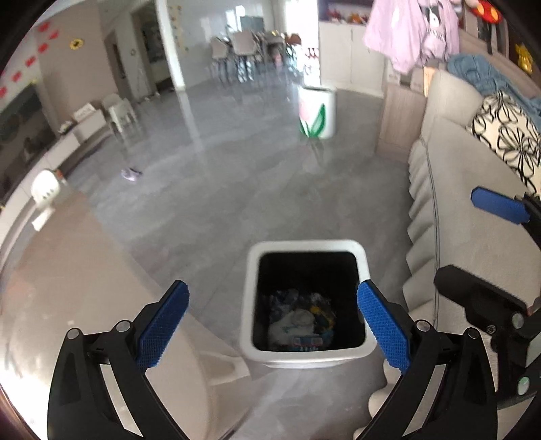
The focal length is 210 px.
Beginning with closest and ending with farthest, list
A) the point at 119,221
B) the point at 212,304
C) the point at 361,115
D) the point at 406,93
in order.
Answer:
1. the point at 212,304
2. the point at 406,93
3. the point at 119,221
4. the point at 361,115

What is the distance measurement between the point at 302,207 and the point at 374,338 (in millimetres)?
621

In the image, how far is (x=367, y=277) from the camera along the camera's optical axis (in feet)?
1.011

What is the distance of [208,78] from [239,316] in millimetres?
4235

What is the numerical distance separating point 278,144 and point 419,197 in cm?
83.5

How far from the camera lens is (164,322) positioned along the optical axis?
0.076 m

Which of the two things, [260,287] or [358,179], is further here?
[358,179]

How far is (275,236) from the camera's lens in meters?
0.743

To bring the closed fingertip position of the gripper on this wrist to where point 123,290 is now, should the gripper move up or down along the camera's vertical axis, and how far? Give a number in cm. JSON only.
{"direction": "down", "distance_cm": 4.0}

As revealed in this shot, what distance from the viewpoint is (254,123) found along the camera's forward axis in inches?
55.15

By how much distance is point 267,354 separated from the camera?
10.06 inches

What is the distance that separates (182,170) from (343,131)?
1040mm

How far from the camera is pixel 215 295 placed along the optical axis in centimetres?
61.9

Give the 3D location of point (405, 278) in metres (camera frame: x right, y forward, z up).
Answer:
(0.447, 0.572, -0.170)

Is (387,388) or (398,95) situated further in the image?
(398,95)

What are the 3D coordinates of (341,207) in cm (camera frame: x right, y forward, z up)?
(28.1, 79.7, 7.8)

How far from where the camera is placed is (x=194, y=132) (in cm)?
143.7

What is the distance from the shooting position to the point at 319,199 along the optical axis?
838mm

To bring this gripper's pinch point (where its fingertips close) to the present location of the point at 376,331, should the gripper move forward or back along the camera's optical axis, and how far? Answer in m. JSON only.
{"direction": "back", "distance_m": 0.049}

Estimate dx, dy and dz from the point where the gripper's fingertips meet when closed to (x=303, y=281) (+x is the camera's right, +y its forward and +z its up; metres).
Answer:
(0.072, 0.325, -0.087)

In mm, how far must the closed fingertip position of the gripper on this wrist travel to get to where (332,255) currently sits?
259

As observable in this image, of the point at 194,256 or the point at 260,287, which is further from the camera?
the point at 194,256

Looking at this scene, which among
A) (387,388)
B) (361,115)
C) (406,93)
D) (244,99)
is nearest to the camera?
(387,388)

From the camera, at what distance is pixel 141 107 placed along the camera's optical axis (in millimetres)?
2807

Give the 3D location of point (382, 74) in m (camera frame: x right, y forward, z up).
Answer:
(1.211, 1.575, 1.661)

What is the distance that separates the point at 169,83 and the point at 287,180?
422.7cm

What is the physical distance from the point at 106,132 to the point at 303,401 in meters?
3.279
